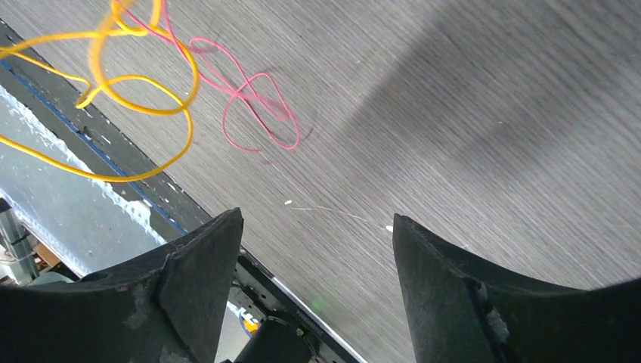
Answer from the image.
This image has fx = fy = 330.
viewer distance to point (x=256, y=172) (cm): 25.3
point (x=148, y=79) z-depth (cm): 25.6
point (x=360, y=287) observed depth (cm): 26.6
camera depth of point (x=354, y=51) (cm): 16.7
point (x=425, y=202) distance from lens (cm): 19.4
